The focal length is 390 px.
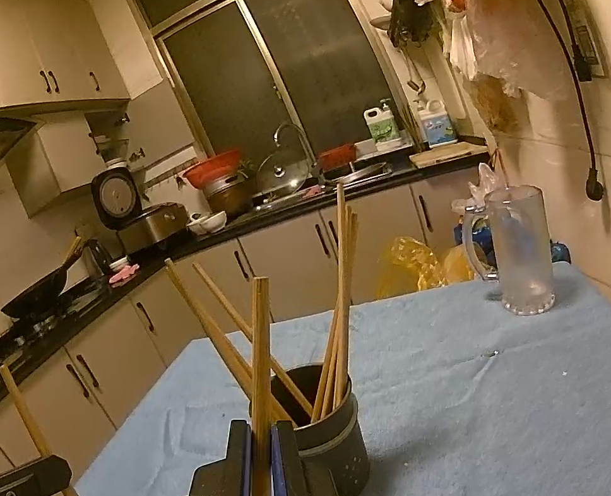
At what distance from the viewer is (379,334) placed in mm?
516

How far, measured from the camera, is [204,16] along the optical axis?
6.266 feet

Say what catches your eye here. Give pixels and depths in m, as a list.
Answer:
- cloth (546, 431): 0.260 m
- cup (335, 438): 0.248 m

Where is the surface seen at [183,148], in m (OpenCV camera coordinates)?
(-0.665, -0.585, 2.080)

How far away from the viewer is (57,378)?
0.939 m

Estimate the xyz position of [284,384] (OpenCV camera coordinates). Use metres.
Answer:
(-0.016, 0.110, 0.299)

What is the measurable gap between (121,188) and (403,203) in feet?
4.367

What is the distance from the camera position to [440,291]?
58.0 centimetres

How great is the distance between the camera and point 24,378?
83.0cm

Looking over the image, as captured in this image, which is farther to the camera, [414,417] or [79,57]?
[79,57]

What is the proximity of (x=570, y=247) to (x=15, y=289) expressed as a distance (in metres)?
1.974

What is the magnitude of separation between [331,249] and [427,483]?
4.297 ft

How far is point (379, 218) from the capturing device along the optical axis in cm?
147.9

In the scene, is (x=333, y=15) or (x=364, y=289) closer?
(x=364, y=289)

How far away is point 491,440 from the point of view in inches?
10.96

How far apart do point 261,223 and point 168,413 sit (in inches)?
45.11

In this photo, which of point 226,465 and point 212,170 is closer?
point 226,465

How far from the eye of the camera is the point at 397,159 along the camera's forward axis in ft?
5.748
